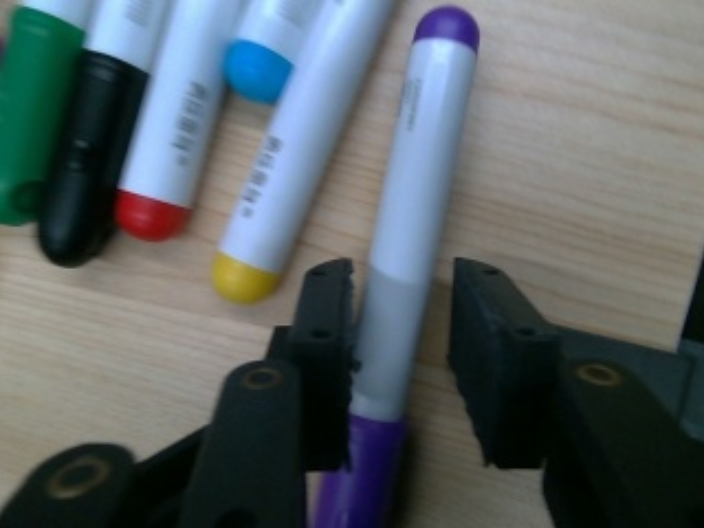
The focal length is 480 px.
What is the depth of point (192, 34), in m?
0.104
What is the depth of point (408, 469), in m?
0.115
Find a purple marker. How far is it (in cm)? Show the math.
Position in the image: (443, 53)
Edge pixels: (371, 264), (431, 276)
Apparent size = √((431 − 371)² + (276 − 264)²) = 61 px
Real size ≈ 1.4 cm
Depth = focal length × real size / apparent size = 480 × 1.4 / 61 = 11.0 cm
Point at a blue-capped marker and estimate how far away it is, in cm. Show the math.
Position in the image: (273, 25)
Edge pixels: (236, 31), (295, 55)
Apparent size = √((295 − 236)² + (55 − 31)²) = 64 px
Real size ≈ 1.4 cm
Depth = focal length × real size / apparent size = 480 × 1.4 / 64 = 10.5 cm
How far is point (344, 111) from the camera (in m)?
0.106
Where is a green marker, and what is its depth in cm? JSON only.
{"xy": [36, 80], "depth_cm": 10.3}
